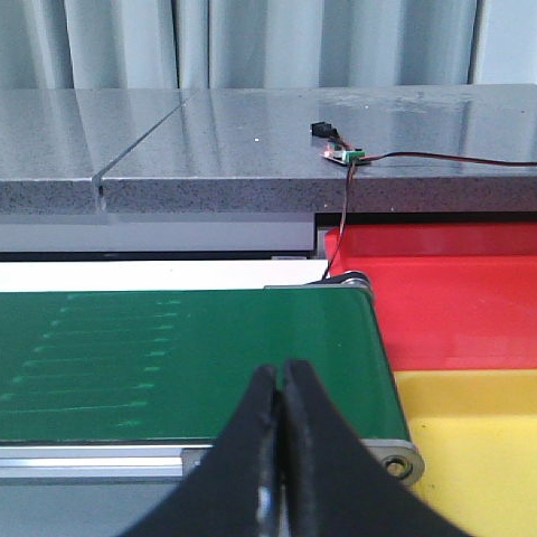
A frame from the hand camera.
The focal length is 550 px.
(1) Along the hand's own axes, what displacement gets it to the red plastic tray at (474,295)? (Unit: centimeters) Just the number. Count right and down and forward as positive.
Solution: 18.2, 14.8, 38.0
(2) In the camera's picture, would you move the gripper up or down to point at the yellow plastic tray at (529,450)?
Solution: down
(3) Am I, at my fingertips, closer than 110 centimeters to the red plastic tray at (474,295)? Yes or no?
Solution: Yes
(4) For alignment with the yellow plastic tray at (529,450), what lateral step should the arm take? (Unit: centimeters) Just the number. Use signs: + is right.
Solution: 15.3
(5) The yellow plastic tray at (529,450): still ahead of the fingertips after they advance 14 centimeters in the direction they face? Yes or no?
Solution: Yes
